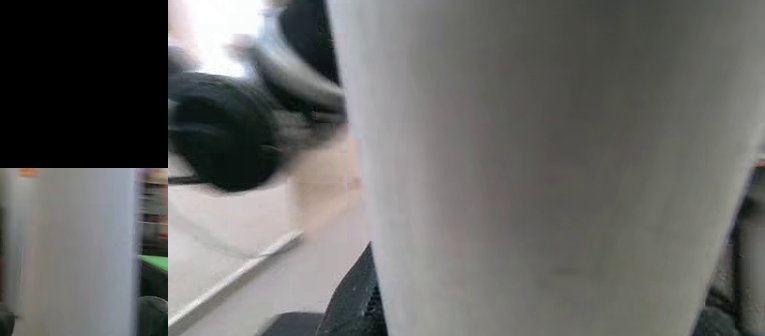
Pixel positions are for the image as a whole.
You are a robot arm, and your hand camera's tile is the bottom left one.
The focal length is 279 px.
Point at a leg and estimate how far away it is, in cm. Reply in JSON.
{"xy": [77, 287], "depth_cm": 7.2}
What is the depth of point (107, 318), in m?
0.07
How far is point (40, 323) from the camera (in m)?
0.07
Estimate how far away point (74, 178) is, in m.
0.07
